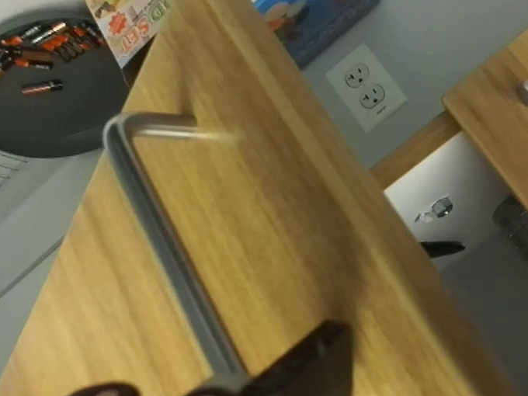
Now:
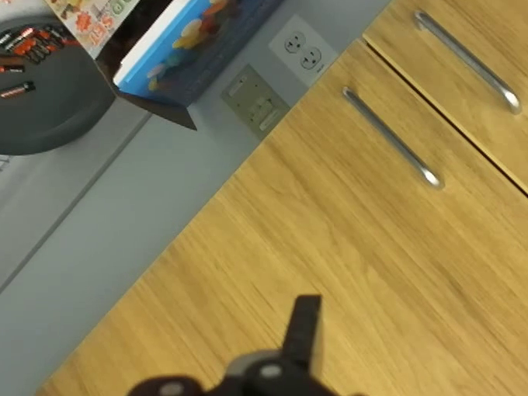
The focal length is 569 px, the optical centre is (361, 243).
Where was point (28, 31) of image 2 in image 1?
[60, 25]
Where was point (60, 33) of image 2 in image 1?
[97, 31]
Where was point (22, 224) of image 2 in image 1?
[32, 228]
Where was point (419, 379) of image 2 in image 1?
out of view
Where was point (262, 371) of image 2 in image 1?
on the gripper
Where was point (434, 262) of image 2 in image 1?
out of view
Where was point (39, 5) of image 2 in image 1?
out of view
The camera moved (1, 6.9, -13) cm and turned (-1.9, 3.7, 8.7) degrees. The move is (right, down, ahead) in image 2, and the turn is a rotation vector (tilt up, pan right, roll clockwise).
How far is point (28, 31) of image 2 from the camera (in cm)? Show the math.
Match in image 1: (60, 25)
Lens distortion: small
Corrected for the turn = (60, 25) rotated by (1.9, -3.7, -8.7) degrees = (-26, 48)
Shift in x = -26 − 28 = -54 px
Pixels from centre = -26 − 361 = -387 px
Depth = (focal length × move right − pixels from centre × move ahead) ÷ shift = (569 × 1 − (-387) × (-13)) ÷ (-54) = (569 − 5031) ÷ (-54) = -4462 ÷ (-54) = 82.6 cm
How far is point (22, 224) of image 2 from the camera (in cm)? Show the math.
Match in image 1: (32, 228)
Lens distortion: small
Corrected for the turn = (32, 228) rotated by (1.9, -3.7, -8.7) degrees = (-19, 263)
Shift in x = -19 − 22 = -41 px
Pixels from centre = -19 − 361 = -380 px
Depth = (focal length × move right − pixels from centre × move ahead) ÷ shift = (569 × 1 − (-380) × (-13)) ÷ (-41) = (569 − 4940) ÷ (-41) = -4371 ÷ (-41) = 106.6 cm
